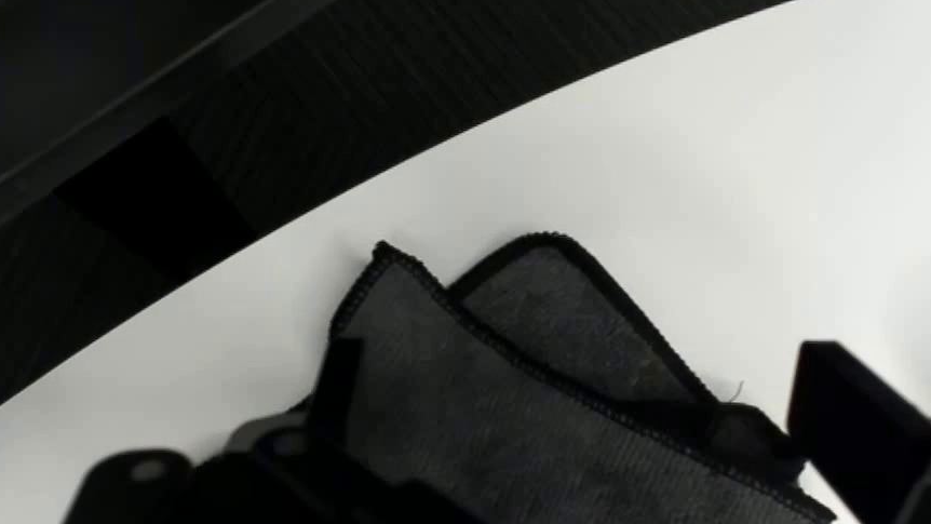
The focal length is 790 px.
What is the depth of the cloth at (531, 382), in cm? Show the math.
True span ~ 15.2 cm
Edges: (346, 296), (828, 522)
Apparent span = sqrt((828 - 346)**2 + (522 - 296)**2) = 532 px
Depth = focal length * true span / apparent span = 790 * 15.2 / 532 = 22.6 cm
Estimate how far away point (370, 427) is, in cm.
24.5
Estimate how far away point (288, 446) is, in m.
0.114
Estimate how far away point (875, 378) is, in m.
0.137
